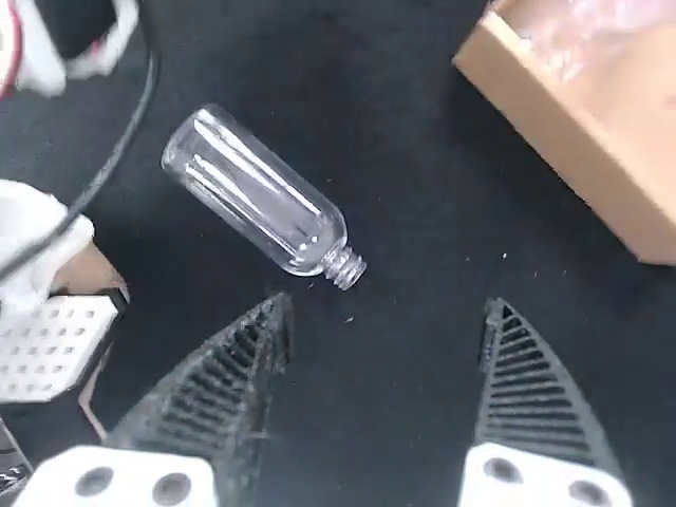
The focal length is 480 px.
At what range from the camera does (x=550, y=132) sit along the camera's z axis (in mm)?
241

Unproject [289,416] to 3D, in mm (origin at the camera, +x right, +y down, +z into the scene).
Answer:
(-23, 93, 265)

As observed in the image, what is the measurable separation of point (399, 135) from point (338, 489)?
0.198m

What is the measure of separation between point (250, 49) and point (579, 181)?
7.36 inches

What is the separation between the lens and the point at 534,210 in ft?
0.865

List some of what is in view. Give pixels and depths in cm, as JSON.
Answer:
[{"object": "bare bottle", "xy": [259, 201], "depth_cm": 24.5}]

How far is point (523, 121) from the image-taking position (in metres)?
0.252

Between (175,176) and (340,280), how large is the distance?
0.102 m

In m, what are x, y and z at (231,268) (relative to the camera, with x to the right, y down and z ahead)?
(-0.054, 0.011, 0.261)

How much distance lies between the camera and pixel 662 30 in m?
0.263

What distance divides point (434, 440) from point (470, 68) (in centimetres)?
20.3

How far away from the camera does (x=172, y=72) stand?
256 mm

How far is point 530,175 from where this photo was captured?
10.37 inches

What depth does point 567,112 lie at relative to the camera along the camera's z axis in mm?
223

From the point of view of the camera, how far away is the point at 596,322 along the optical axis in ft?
0.872
